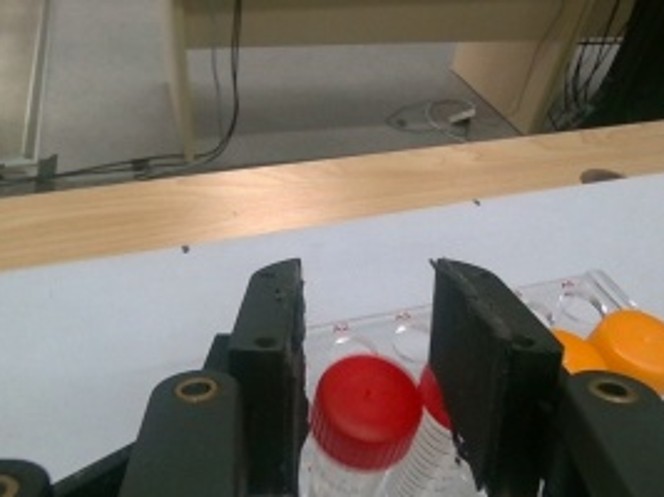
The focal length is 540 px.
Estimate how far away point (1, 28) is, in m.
2.17
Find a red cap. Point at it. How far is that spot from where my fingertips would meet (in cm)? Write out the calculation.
Where the fingertips would meet: at (361, 307), depth ~ 11.2 cm
Red cap: at (366, 413), depth ~ 8.7 cm
Forward = object depth - fingertip depth = 8.7 - 11.2 = -2.5 cm
Right of the fingertips ~ -0.1 cm
Down from the fingertips ~ 1.7 cm
Distance = sqrt(forward**2 + right**2 + down**2) = sqrt((-2.5)**2 + (-0.1)**2 + 1.7**2) = 3.0 cm
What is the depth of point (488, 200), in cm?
37.9
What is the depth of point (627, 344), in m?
0.13
